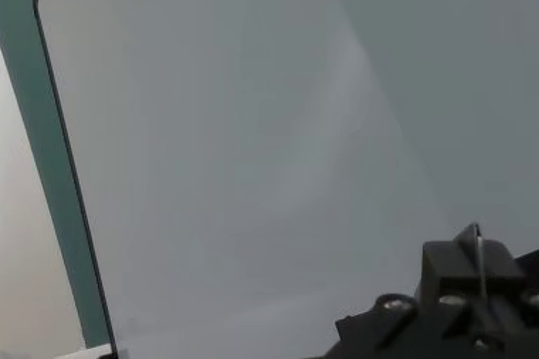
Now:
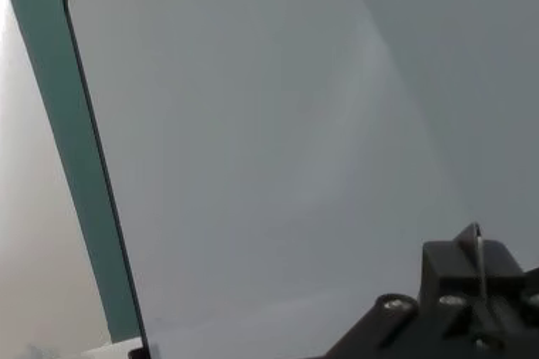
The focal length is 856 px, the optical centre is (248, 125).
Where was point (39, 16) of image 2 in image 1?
[16, 20]
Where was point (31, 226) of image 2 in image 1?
[5, 231]
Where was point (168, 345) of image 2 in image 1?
[137, 351]
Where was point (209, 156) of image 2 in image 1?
[173, 159]
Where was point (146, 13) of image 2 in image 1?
[113, 15]
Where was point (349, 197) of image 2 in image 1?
[306, 198]
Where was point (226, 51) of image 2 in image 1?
[188, 52]
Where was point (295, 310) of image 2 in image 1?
[256, 313]
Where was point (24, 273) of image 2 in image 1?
out of view
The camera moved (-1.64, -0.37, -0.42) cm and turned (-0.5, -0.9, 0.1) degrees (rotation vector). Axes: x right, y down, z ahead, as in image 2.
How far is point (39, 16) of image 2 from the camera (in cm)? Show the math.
In image 1: (16, 20)
Lens distortion: small
Without the rotation = (16, 20) rotated by (0.5, 0.9, -0.1) degrees = (30, 13)
Shift in x = 30 - 39 = -9 px, too small to triangulate
Estimated depth: about 169.6 cm
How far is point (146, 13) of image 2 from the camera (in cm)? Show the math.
In image 1: (113, 15)
Lens distortion: small
Without the rotation = (113, 15) rotated by (0.5, 0.9, -0.1) degrees = (126, 8)
Shift in x = 126 - 146 = -20 px
Pixels from centre = 126 - 248 = -122 px
Depth = (focal length * move right - pixels from centre * move ahead) / shift = (856 * (-1.64) - (-122) * (-0.42)) / (-20) = (-1403.84 - 51.24) / (-20) = -1455.08 / (-20) = 72.8 cm
